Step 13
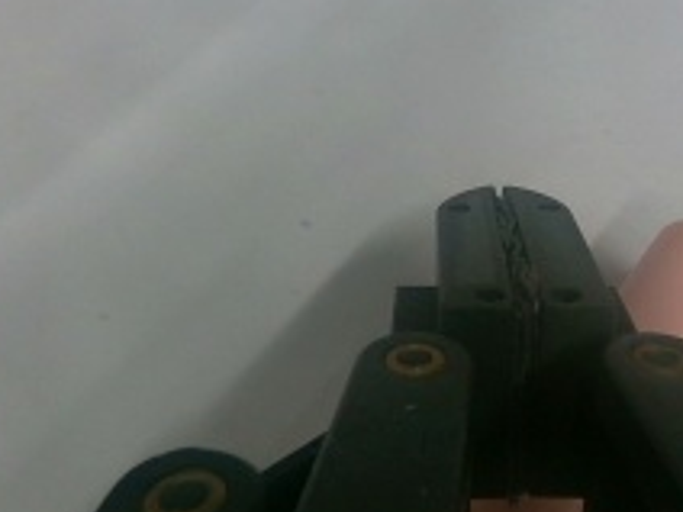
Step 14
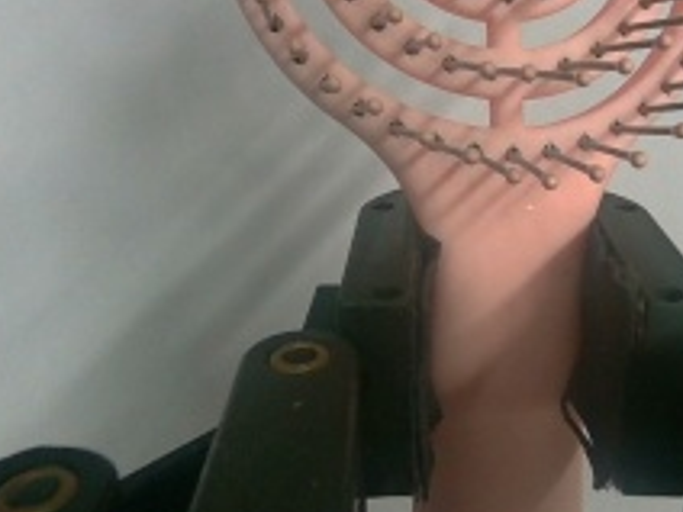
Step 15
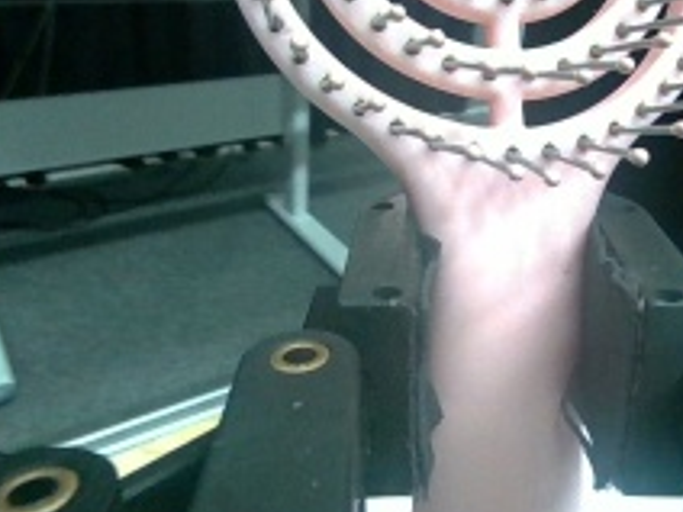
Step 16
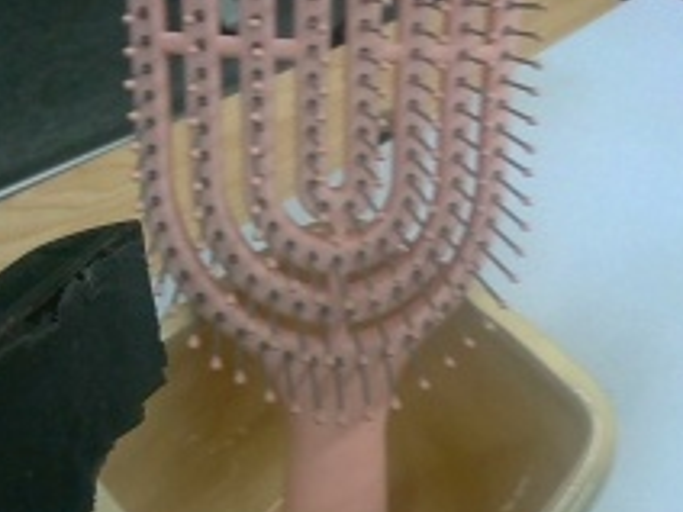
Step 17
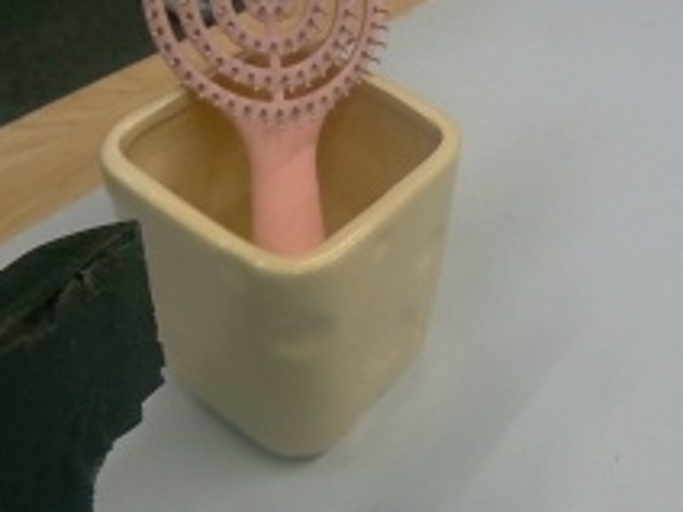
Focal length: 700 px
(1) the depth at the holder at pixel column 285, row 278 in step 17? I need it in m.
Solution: 0.172 metres.
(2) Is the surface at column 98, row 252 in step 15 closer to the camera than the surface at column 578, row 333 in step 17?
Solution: Nope.
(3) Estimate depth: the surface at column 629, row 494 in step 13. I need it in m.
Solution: 0.062 metres.
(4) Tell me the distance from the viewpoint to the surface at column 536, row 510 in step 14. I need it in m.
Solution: 0.093 metres.
